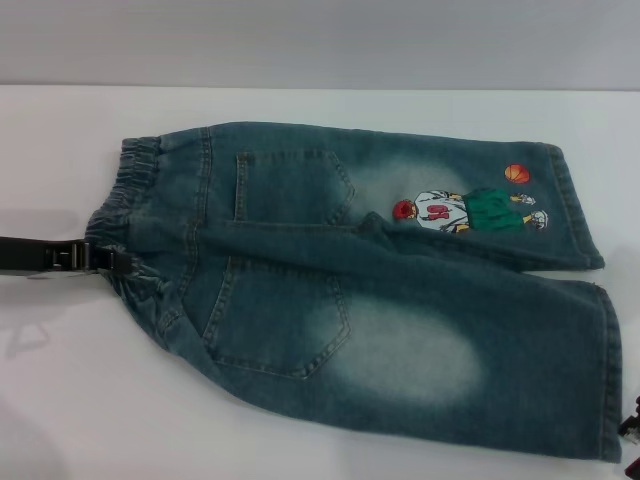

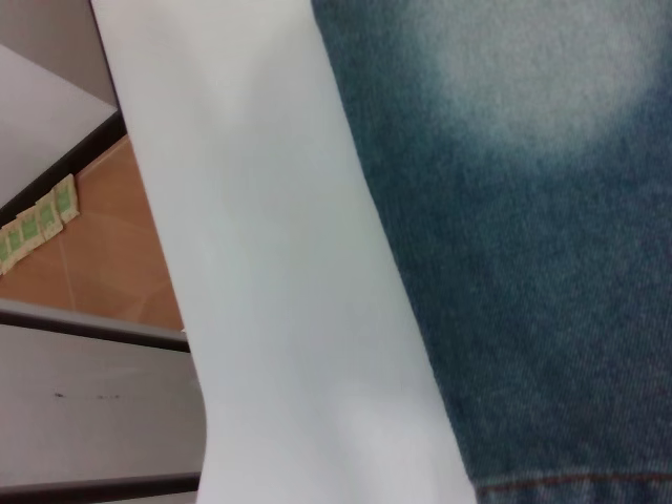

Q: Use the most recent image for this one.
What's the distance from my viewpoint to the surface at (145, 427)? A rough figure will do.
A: 55 cm
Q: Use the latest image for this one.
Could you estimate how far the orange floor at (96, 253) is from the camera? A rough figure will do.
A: 142 cm
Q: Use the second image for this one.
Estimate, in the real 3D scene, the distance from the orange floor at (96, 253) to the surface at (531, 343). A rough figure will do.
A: 136 cm
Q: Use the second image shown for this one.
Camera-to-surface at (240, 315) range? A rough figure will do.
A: 26 cm
